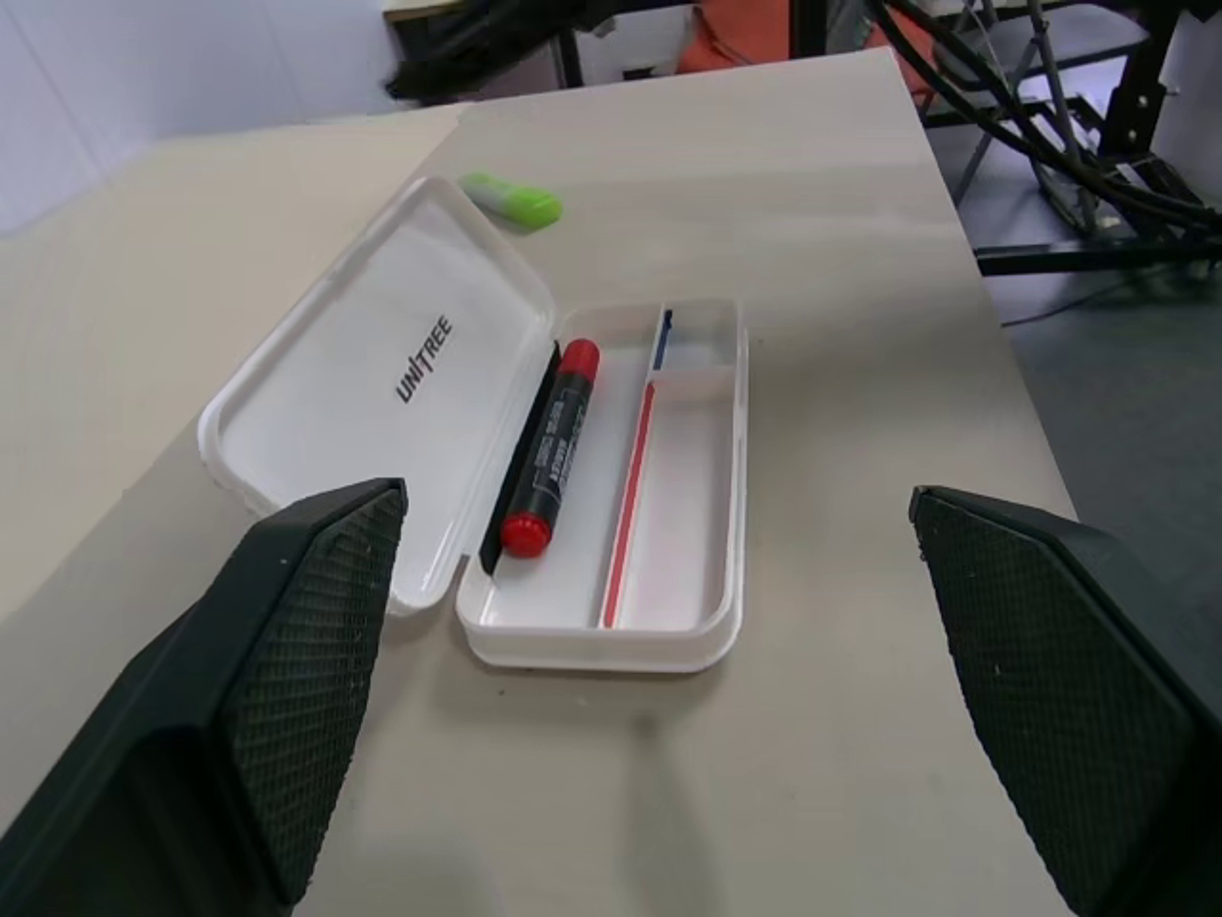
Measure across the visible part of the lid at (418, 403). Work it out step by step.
True size ≈ 8.8 cm
Opposite edges: (301, 302), (501, 474)
Size in pixels = √((501 − 301)² + (474 − 302)²) = 264 px
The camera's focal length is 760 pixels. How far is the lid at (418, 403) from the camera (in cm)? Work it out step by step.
Distance = focal length × true size ÷ size in pixels = 760 × 8.8 ÷ 264 = 25.3 cm
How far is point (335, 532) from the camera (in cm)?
7.8
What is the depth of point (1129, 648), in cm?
6.2
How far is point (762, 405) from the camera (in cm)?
29.5
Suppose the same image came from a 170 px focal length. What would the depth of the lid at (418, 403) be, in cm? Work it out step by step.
Distance = focal length × true size ÷ size in pixels = 170 × 8.8 ÷ 264 = 5.7 cm
